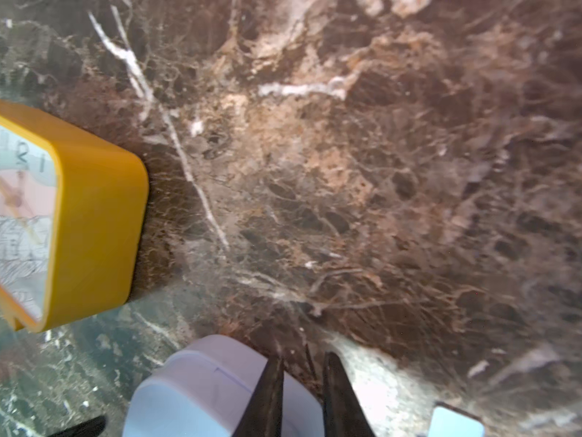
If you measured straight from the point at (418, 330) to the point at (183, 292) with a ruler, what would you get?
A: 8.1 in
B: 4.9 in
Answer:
B
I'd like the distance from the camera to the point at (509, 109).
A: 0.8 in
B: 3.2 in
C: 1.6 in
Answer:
B
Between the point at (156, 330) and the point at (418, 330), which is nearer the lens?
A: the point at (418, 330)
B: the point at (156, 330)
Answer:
A
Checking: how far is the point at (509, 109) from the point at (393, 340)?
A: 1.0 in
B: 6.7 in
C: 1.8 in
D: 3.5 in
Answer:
D
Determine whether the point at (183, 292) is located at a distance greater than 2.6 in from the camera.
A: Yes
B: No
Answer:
A
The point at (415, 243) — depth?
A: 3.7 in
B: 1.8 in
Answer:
A
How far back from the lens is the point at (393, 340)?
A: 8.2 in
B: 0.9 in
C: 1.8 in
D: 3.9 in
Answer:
D
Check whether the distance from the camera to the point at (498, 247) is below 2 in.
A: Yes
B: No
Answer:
B
